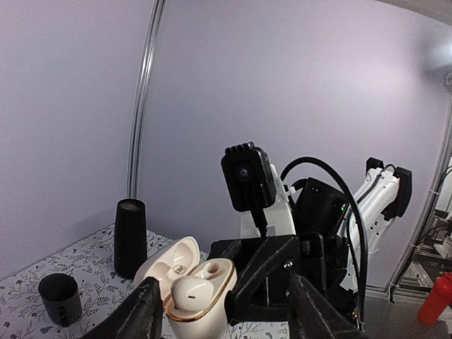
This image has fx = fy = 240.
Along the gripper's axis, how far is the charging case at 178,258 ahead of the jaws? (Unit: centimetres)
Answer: 2.5 centimetres
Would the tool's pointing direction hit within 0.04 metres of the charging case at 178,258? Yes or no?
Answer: yes
